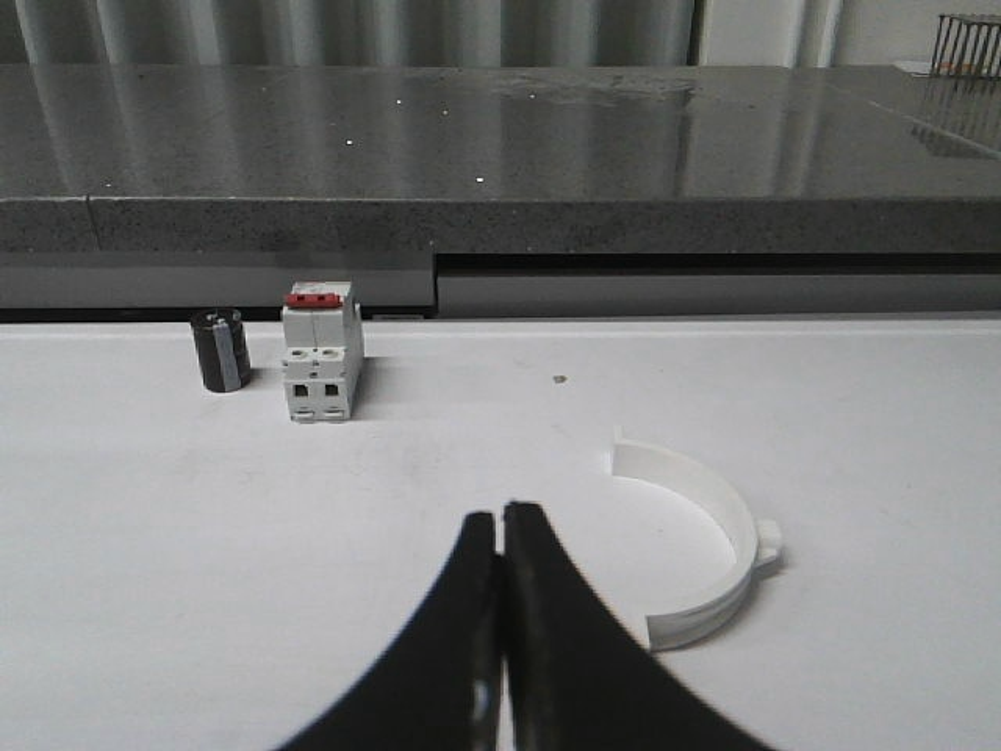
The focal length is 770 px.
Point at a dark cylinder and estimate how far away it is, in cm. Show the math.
Pixel: (216, 327)
Opposite edges: (213, 309), (230, 390)
Span in pixels = √((230 - 213)² + (390 - 309)²) = 83 px
True span ≈ 5.2 cm
Depth = focal length · true span / span in pixels = 770 · 5.2 / 83 = 48.2 cm
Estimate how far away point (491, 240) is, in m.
0.534
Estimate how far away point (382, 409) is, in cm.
47.4
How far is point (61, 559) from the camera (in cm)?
36.3
